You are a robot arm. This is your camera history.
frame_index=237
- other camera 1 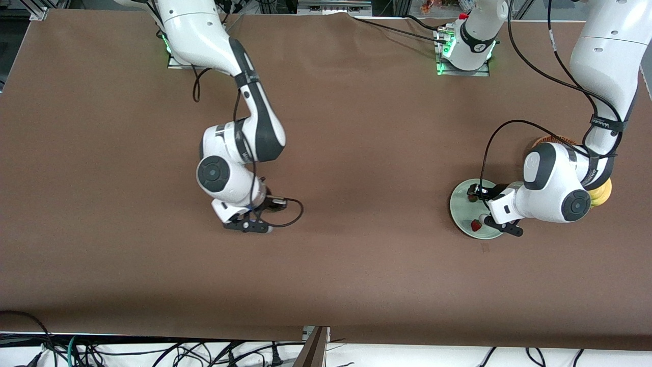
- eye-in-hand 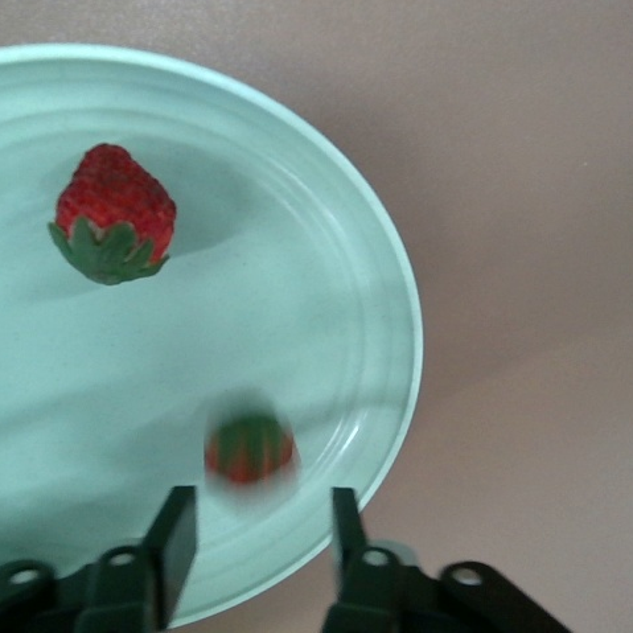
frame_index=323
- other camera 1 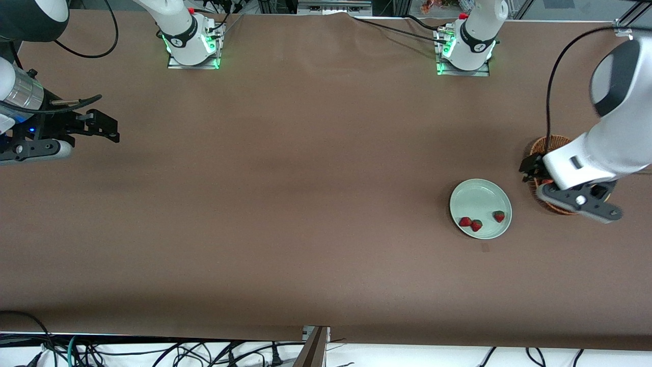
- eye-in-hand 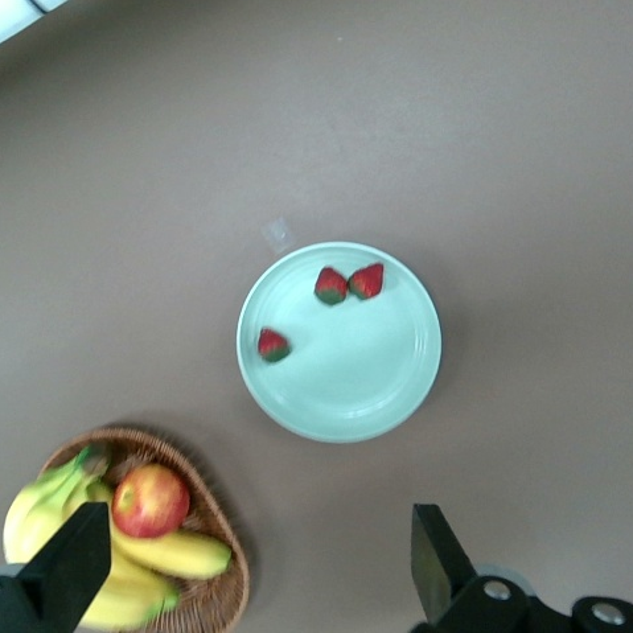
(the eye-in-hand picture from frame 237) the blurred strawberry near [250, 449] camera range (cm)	18.3
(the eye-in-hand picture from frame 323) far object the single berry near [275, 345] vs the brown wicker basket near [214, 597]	brown wicker basket
